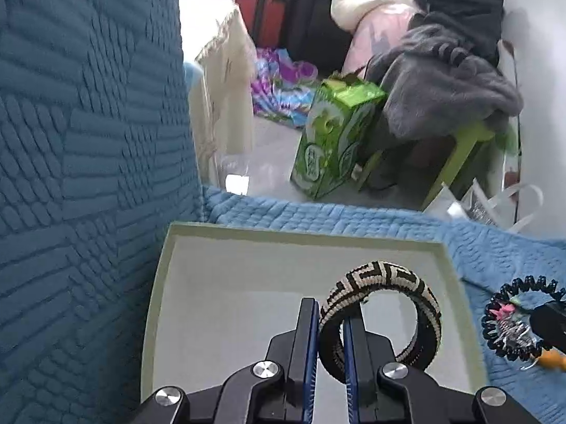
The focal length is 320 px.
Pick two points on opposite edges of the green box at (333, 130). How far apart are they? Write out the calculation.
Physical span ≈ 37.9 cm
Edge pixels: (305, 193), (358, 78)
Span in pixels = √((358 - 305)² + (193 - 78)²) = 127 px
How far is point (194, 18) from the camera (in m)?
0.453
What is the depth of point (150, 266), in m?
0.236
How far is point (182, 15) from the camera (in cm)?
44.1
